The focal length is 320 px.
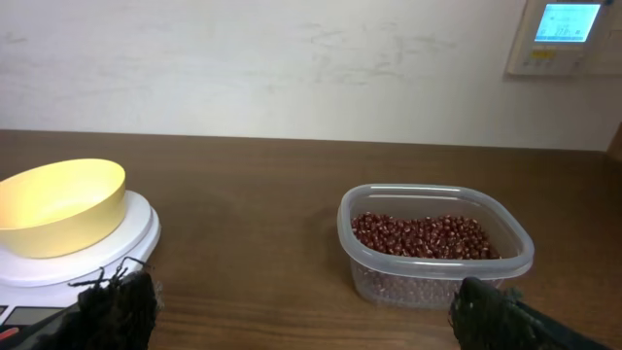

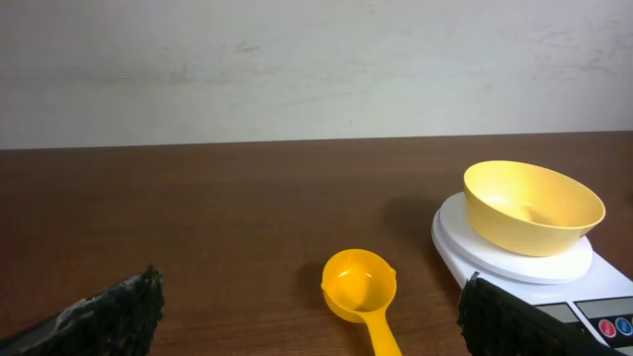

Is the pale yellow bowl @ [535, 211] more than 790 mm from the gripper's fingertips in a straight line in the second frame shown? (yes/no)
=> no
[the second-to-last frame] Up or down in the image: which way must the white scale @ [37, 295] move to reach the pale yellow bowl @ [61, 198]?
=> up
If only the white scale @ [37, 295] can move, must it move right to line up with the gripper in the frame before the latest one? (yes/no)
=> yes
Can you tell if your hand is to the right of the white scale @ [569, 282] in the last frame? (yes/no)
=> no
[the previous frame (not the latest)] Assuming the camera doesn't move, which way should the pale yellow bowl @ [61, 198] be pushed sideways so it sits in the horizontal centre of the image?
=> right
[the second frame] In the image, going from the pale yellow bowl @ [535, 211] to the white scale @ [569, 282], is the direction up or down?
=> down
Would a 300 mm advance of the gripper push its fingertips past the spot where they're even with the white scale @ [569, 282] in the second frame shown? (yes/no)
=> yes
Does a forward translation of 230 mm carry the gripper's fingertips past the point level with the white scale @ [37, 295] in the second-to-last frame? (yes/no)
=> yes
